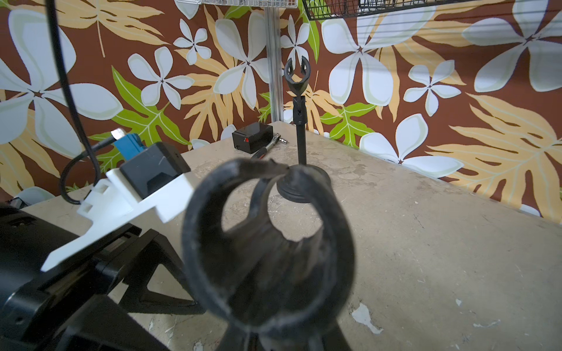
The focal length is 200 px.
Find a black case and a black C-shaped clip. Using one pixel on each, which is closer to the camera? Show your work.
Black case: at (252, 137), depth ~ 53.9 cm
Black C-shaped clip: at (297, 87), depth ~ 30.0 cm
Compare the depths: 30.0 < 53.9
Answer: black C-shaped clip
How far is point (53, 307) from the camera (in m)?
0.103
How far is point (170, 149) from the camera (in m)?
0.137
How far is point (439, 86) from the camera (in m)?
0.387
